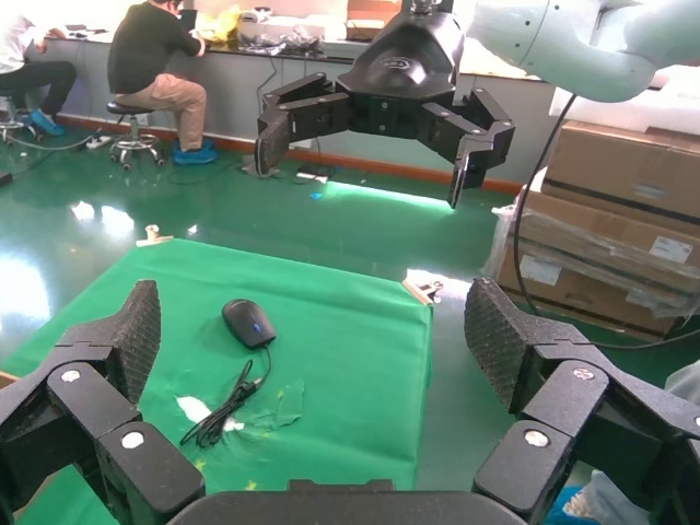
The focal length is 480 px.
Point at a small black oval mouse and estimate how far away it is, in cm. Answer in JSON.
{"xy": [248, 323], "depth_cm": 74.4}
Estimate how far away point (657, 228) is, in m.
1.691
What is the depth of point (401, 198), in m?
2.982
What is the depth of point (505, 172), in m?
2.995
